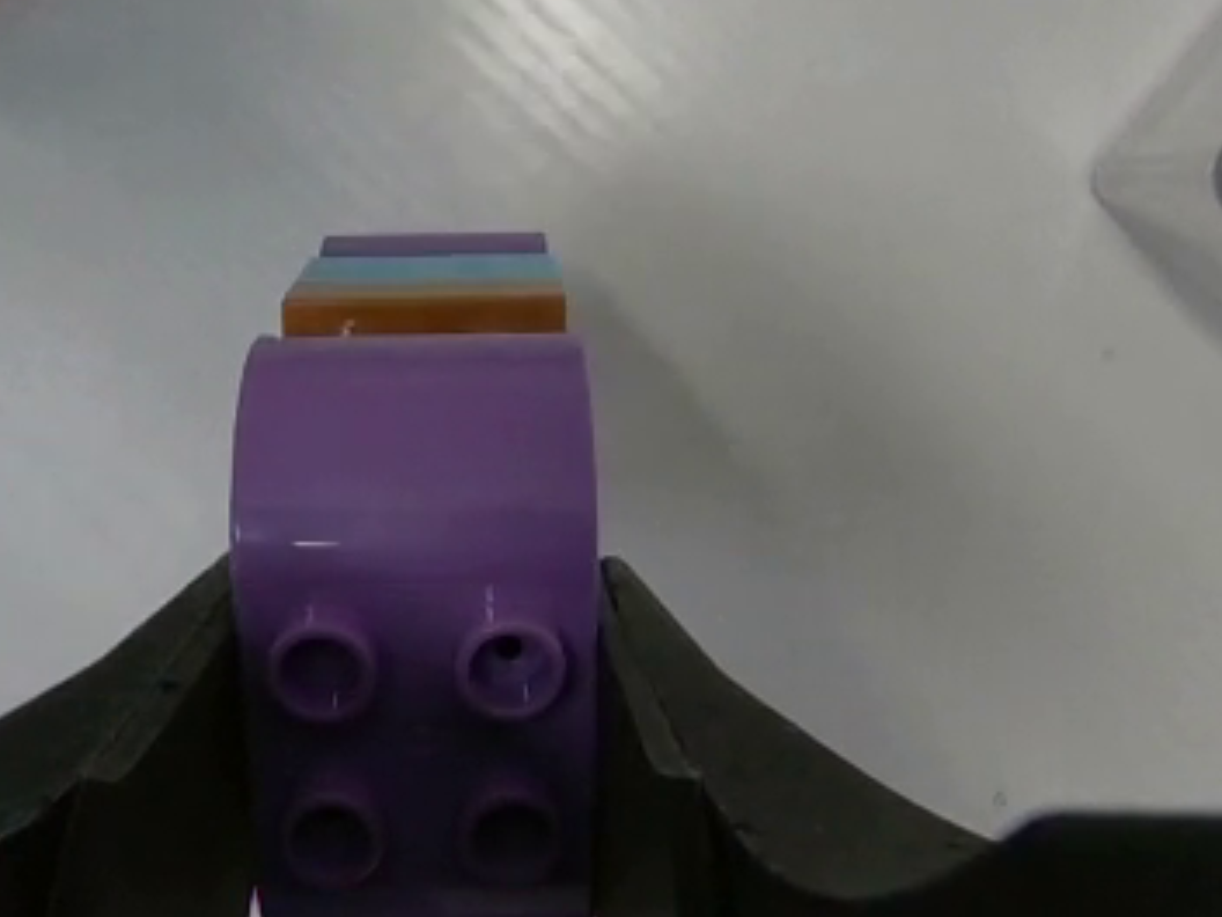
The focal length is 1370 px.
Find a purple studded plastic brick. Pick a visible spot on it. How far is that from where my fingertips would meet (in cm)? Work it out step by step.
Where the fingertips would meet: at (428, 582), depth ≈ 14.9 cm
Purple studded plastic brick: at (418, 470), depth ≈ 11.7 cm
Ahead = object depth - fingertip depth = 11.7 - 14.9 = -3.2 cm
Right of the fingertips ≈ 0.0 cm
Down from the fingertips ≈ -1.4 cm
Straight-line distance = √(ahead² + right² + down²) = √((-3.2)² + 0.0² + (-1.4)²) = 3.5 cm
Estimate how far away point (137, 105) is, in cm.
25.5
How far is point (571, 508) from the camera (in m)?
0.115
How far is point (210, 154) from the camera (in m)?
0.255
